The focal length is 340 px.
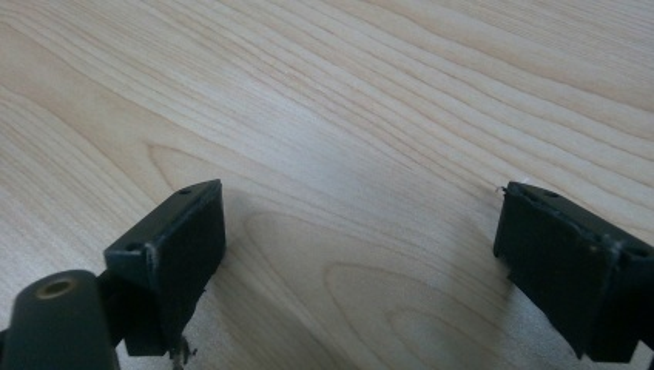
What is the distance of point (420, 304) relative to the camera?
0.093 meters

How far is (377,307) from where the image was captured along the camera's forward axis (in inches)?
3.63

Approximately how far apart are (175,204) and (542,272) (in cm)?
8.1

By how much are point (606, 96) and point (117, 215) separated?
180 mm

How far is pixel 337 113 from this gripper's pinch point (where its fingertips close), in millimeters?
35

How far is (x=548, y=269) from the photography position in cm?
7.1

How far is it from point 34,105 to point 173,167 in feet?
0.212

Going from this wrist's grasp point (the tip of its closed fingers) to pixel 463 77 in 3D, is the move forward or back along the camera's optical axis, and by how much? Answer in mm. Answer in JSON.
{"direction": "forward", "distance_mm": 20}

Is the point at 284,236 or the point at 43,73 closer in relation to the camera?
the point at 284,236

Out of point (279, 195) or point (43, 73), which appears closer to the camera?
point (279, 195)

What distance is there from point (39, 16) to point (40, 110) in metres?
0.059

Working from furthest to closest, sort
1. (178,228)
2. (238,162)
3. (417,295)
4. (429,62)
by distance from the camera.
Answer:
1. (429,62)
2. (238,162)
3. (417,295)
4. (178,228)

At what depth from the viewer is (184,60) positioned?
0.137 metres

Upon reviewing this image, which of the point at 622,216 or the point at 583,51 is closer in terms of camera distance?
the point at 622,216

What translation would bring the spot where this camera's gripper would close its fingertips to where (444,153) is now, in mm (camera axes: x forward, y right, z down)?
(3, 32, -17)

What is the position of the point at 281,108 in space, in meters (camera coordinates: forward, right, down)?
(0.125, -0.017, -0.028)

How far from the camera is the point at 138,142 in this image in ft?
0.387

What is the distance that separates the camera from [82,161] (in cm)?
11.5

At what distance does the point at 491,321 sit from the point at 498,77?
0.305 ft

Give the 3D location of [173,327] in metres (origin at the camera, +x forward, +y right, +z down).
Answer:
(0.062, -0.028, 0.027)

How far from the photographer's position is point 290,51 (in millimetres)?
139

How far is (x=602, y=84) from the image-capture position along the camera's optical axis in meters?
0.131

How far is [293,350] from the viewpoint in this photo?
0.286 ft

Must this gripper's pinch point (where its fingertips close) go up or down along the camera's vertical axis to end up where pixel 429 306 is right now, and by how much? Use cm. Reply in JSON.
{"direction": "down", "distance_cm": 2.7}

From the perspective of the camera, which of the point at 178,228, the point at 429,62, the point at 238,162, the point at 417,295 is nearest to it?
the point at 178,228

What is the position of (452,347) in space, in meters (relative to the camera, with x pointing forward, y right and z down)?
(0.088, 0.033, 0.043)

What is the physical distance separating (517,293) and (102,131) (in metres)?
0.146
